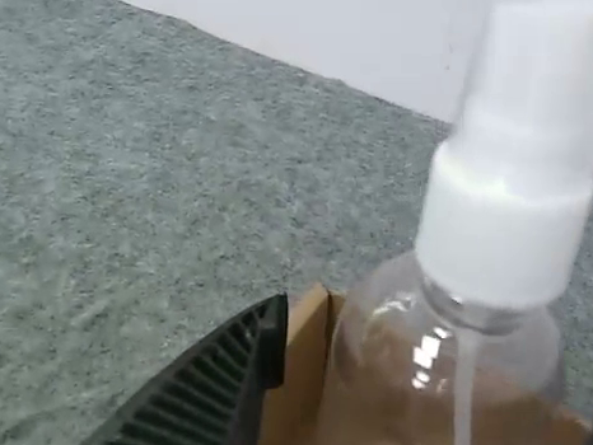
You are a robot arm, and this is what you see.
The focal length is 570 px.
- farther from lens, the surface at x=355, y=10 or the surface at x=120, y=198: surface at x=355, y=10
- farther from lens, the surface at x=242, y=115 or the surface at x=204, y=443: surface at x=242, y=115
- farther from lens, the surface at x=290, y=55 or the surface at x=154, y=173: surface at x=290, y=55
